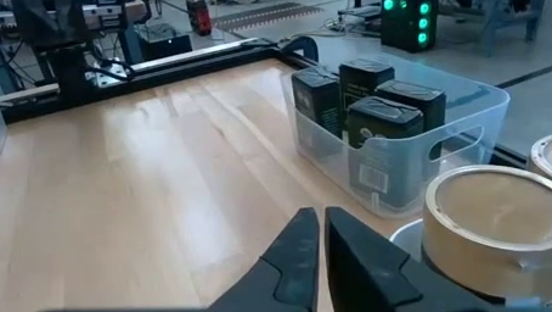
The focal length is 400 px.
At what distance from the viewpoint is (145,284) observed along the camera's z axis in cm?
30.2

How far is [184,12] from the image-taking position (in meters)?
4.55

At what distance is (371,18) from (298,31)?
2.801 feet

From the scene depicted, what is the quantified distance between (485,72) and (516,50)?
2.017ft

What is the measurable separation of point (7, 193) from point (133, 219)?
0.18 metres

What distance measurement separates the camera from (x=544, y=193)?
0.16m

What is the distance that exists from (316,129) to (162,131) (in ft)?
0.84

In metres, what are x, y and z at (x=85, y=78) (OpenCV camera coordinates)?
(-0.329, -0.134, 0.681)

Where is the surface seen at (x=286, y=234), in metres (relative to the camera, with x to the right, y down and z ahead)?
(0.002, 0.017, 0.085)

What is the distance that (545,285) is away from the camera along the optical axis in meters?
0.15

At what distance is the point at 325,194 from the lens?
37.7 cm

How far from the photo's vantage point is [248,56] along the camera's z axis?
782mm

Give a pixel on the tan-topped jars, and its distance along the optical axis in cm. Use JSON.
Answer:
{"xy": [505, 228], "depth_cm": 15.6}

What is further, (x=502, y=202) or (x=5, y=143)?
(x=5, y=143)

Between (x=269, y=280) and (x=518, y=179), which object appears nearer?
(x=269, y=280)

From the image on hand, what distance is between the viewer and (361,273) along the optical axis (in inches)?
2.73

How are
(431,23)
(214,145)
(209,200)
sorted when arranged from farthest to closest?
(431,23) > (214,145) > (209,200)

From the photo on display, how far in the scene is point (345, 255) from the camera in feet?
0.26
